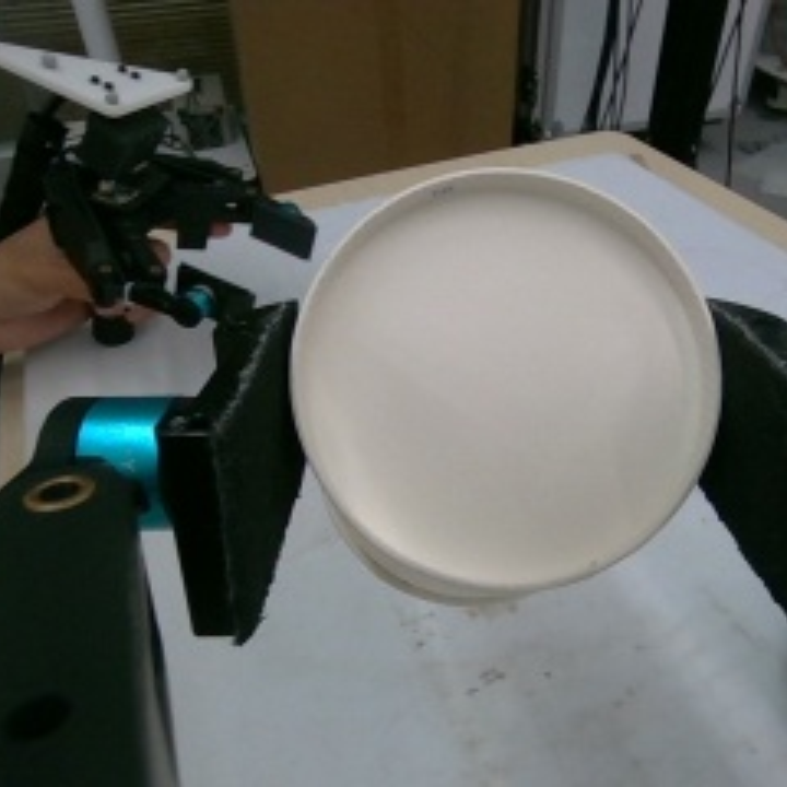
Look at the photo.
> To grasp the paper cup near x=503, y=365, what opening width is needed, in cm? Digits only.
6
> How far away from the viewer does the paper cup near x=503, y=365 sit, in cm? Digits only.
10
